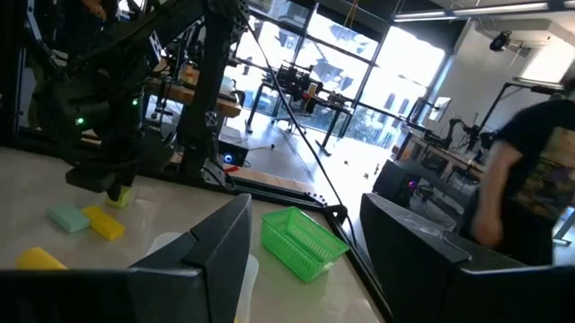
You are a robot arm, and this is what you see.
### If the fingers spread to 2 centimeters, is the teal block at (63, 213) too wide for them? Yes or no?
yes

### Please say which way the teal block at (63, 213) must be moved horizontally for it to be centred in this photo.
right

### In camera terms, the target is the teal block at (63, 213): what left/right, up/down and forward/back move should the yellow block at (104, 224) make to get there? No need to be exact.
left: 6 centimeters, up: 2 centimeters and back: 1 centimeter

